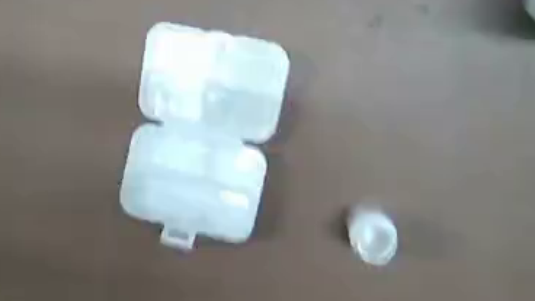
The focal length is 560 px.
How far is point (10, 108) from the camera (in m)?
0.484
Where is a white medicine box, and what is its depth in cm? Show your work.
Position in the image: (211, 86)
Edges: (184, 247), (221, 32)
Apparent span = √((221 − 184)² + (247 − 32)²) = 218 px
Actual span ≈ 16.6 cm
Depth = focal length × actual span / apparent span = 560 × 16.6 / 218 = 42.6 cm
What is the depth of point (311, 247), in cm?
45.6
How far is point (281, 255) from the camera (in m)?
0.462
